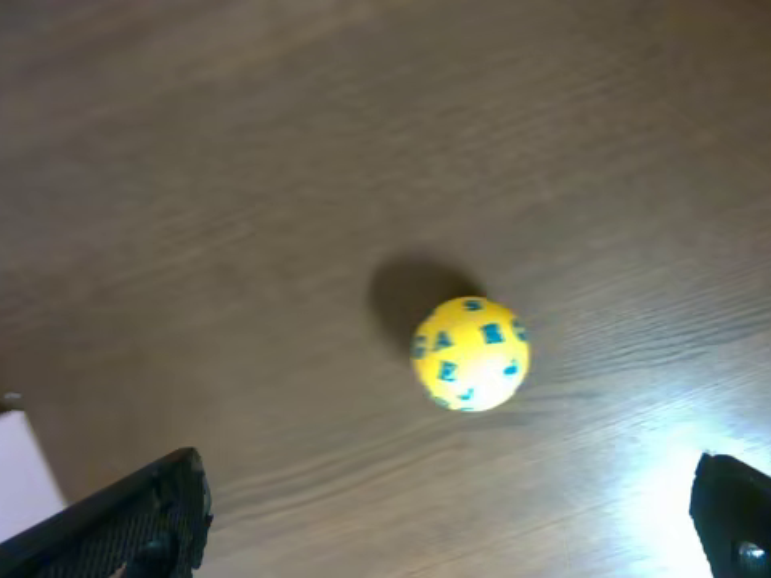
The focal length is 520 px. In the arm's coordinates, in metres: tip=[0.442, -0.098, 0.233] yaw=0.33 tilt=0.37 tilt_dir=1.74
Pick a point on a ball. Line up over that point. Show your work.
Ball: at (469, 345)
Where the gripper would land: (436, 328)
Error right in the image ≈ 0.017 m
Error up in the image ≈ -0.008 m
Image right, in the arm's axes = (cos(yaw), sin(yaw)) = (cos(0.33), sin(0.33)) = (0.946, 0.324)
Image up, in the arm's axes = (-sin(yaw), cos(yaw)) = (-0.324, 0.946)
Move = error right · image right + error up · image up = 0.017 · (0.946, 0.324) + (-0.008) · (-0.324, 0.946) = (0.019, -0.002) m
Target = tip + move = (0.442, -0.098) + (0.019, -0.002) = (0.461, -0.100) m
Distance to move = √(0.019² + (-0.002)²) = 0.019 m
Lined up before the move (within 0.02 m)? 0.019 < 0.02, so yes
